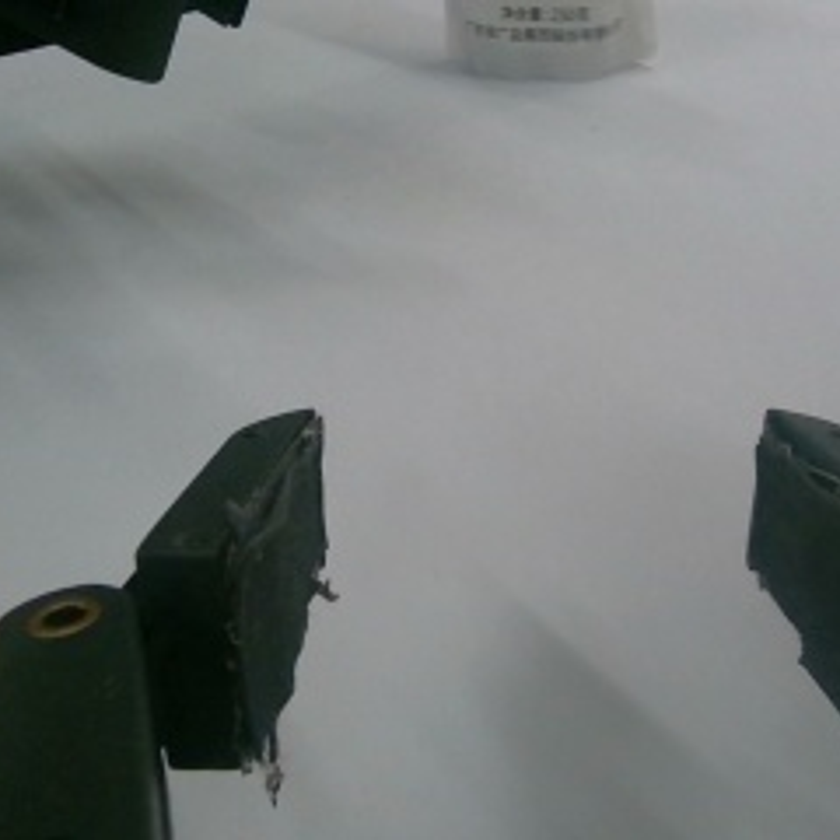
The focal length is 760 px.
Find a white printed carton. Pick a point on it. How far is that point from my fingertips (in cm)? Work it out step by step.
Where the fingertips would meet: at (534, 463), depth ≈ 11.2 cm
White printed carton: at (547, 36), depth ≈ 31.4 cm
Forward = object depth − fingertip depth = 31.4 − 11.2 = 20.2 cm
Right of the fingertips ≈ 2.2 cm
Down from the fingertips ≈ -16.5 cm
Distance = √(forward² + right² + down²) = √(20.2² + 2.2² + (-16.5)²) = 26.2 cm
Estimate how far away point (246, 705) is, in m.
0.071
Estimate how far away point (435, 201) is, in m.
0.260
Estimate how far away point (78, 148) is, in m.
0.293
